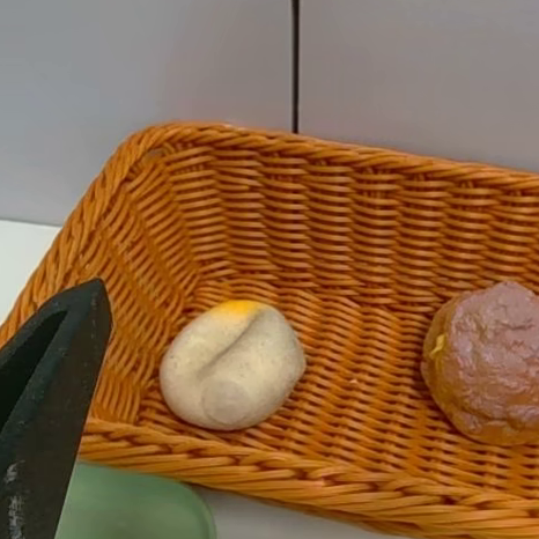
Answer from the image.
the pale bun width across:
6.7 cm.
dist the pale bun at pixel [231, 364] to the pinkish-brown puff at pixel [506, 357]:
12.0 cm.
